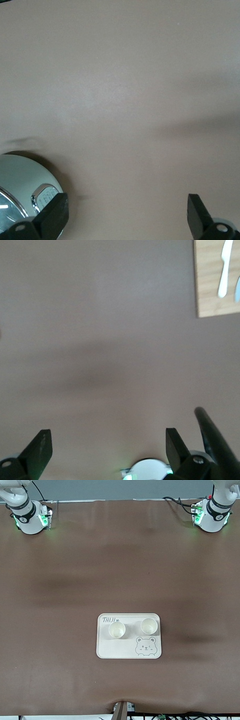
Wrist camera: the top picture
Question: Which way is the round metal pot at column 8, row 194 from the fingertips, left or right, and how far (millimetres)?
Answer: 219 millimetres to the left

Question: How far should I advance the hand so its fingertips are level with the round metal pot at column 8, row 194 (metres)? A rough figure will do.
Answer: 0.18 metres

